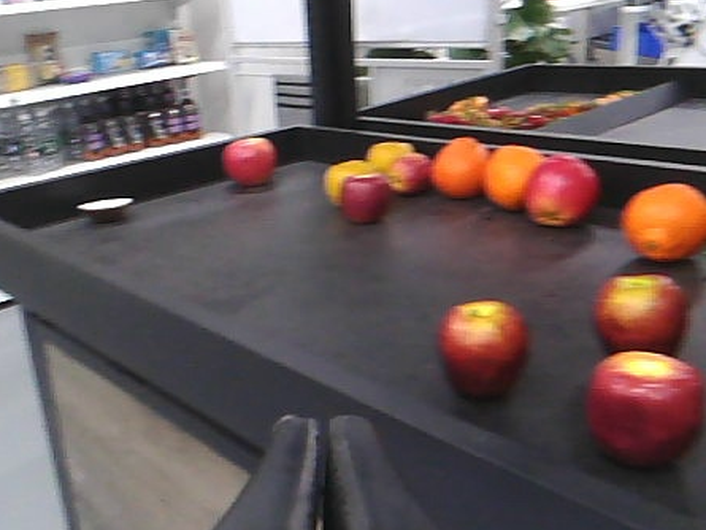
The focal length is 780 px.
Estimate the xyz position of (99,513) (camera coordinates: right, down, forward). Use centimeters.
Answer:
(-41.4, 40.6, 126.5)

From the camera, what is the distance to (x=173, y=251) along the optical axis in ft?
3.681

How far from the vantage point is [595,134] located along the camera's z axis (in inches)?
63.56

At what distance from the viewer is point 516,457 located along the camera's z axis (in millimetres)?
473

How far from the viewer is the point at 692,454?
0.583 meters

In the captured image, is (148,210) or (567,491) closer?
(567,491)

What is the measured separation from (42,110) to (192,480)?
243.3 cm

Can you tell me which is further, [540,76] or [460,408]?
[540,76]

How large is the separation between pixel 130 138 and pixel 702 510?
301.2 cm

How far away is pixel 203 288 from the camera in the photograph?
38.53 inches

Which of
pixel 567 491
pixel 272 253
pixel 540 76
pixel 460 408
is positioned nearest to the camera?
pixel 567 491

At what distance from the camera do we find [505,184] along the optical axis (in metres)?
1.165

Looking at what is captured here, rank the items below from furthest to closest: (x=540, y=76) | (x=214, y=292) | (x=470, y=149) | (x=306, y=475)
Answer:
(x=540, y=76), (x=470, y=149), (x=214, y=292), (x=306, y=475)

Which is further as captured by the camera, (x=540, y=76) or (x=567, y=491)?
(x=540, y=76)

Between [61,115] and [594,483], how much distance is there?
304.8cm

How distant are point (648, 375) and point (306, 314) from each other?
0.411 m

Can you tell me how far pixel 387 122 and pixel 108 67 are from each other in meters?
2.029

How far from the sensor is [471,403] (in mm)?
668

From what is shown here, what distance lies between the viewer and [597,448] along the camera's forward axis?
0.597 meters

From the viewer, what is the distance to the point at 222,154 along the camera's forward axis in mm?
1520

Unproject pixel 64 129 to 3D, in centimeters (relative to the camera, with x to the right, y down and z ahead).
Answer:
(-115.7, -54.3, 312.6)

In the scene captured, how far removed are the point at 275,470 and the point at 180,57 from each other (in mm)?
3501

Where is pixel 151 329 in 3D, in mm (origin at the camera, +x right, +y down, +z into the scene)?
(-201, 64, 772)
